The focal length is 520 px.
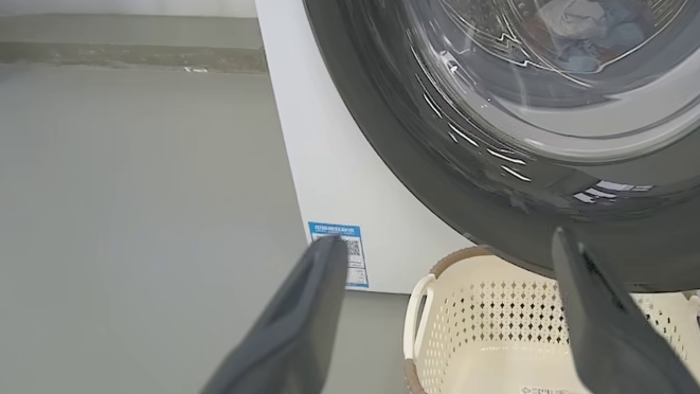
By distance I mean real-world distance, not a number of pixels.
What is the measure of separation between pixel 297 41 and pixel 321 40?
0.146ft

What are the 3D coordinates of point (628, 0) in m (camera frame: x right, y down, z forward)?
(0.254, -0.182, 0.428)

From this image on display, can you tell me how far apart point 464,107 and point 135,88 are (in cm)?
106.7

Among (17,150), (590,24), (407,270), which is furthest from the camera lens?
(17,150)

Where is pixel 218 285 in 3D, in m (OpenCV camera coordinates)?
(-0.178, 0.122, 0.793)

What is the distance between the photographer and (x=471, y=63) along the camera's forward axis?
499 millimetres

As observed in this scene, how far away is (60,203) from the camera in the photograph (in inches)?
38.89

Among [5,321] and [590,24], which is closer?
[590,24]

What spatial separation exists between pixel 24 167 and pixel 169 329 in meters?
0.56

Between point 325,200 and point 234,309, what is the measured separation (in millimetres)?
221

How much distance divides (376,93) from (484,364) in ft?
1.13

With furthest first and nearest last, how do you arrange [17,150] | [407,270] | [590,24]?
[17,150] → [407,270] → [590,24]

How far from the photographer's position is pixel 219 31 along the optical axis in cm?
134.8

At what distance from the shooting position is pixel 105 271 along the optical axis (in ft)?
2.76

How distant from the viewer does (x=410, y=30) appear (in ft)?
1.59

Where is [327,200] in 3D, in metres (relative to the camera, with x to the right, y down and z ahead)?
(-0.025, 0.004, 0.635)

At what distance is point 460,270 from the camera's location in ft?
1.92

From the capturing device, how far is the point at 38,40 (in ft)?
4.63

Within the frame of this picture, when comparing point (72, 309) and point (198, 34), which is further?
point (198, 34)

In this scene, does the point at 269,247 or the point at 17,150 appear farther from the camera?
the point at 17,150

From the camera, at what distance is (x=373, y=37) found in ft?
1.57

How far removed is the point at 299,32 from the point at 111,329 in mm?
475

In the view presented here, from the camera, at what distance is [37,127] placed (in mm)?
1225
